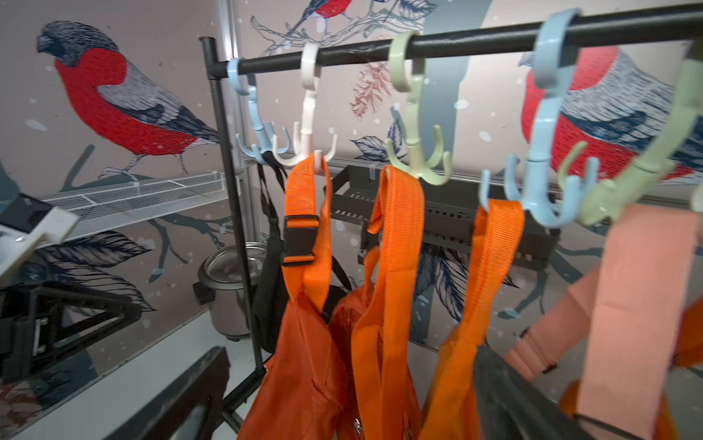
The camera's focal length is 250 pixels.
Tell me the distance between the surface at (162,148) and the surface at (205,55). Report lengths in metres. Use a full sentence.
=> A string stretched from the surface at (162,148) to the surface at (205,55) would measure 0.391 meters.
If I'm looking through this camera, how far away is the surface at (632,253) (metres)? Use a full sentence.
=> Along the camera's viewing axis, the surface at (632,253) is 0.164 meters out.
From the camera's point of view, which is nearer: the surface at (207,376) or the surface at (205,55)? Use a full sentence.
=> Of the surface at (207,376) and the surface at (205,55), the lower depth value goes to the surface at (207,376).
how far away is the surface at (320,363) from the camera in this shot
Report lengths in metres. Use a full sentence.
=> The photo places the surface at (320,363) at a depth of 0.289 meters.
